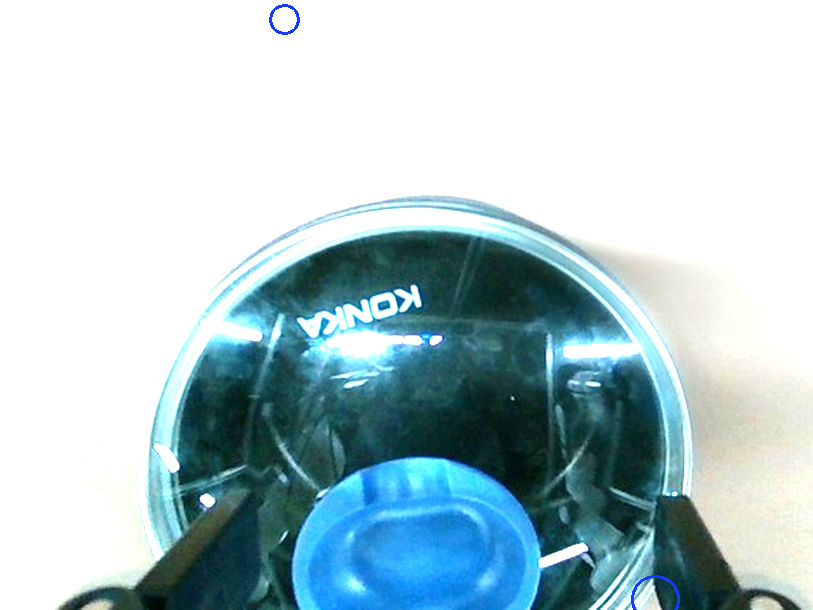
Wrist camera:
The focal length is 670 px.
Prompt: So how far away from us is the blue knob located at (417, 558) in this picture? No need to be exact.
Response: 6 in or so.

